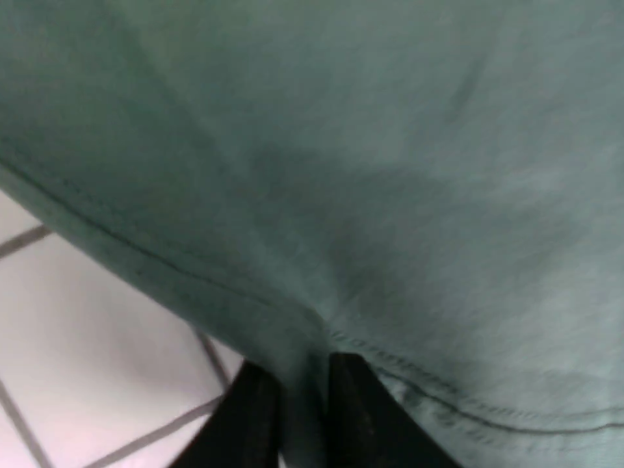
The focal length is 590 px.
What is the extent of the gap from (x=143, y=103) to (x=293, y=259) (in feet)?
0.134

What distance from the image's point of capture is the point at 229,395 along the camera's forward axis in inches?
3.78

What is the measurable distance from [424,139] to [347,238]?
25 millimetres

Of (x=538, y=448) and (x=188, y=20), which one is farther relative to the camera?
(x=538, y=448)

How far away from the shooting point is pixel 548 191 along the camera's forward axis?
124 millimetres

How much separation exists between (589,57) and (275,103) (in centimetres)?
6.4

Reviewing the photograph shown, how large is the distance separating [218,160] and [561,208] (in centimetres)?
7.1

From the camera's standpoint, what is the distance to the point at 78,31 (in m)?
0.104

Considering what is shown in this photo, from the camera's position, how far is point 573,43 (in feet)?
0.398

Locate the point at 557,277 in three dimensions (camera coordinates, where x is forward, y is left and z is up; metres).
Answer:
(0.128, -0.052, -0.009)

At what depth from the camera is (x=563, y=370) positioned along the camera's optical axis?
0.435 ft

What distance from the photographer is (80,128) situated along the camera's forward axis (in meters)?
0.105

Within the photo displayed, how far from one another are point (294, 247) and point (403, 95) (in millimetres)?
36

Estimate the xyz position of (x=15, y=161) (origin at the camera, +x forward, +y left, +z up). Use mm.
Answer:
(107, 55, 13)

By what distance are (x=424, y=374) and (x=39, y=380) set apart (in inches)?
3.23

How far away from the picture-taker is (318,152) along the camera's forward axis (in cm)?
11.4

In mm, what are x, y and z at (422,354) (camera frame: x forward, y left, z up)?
(126, -23, -26)

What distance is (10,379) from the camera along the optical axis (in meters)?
0.121

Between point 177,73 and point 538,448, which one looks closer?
point 177,73

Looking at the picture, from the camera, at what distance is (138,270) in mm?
114

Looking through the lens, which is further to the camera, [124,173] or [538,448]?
[538,448]
